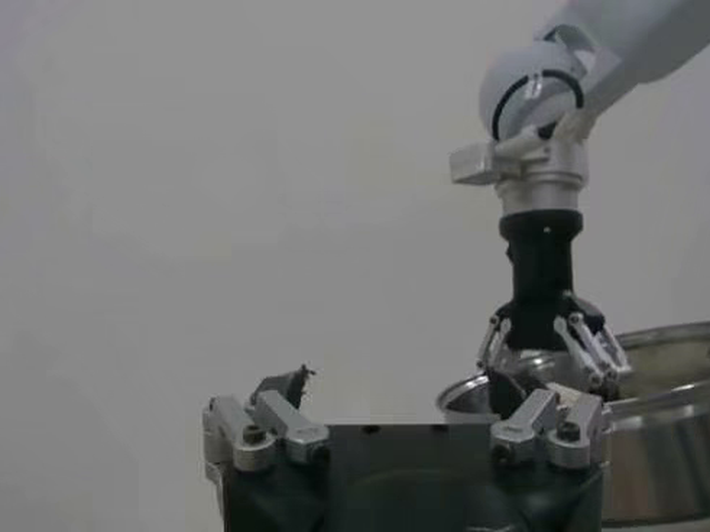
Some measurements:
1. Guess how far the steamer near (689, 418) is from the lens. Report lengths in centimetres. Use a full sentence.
The depth of the steamer near (689, 418) is 26.7 cm.
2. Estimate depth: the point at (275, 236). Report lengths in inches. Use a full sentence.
The camera is separated from the point at (275, 236) by 26.9 in.
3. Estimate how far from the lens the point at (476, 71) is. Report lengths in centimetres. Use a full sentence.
The camera sees the point at (476, 71) at a depth of 74.7 cm.
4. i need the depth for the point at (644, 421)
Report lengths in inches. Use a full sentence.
The range from the camera to the point at (644, 421) is 10.7 in.
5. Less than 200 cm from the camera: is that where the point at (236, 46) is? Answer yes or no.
Yes
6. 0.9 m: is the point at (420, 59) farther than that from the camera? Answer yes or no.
No
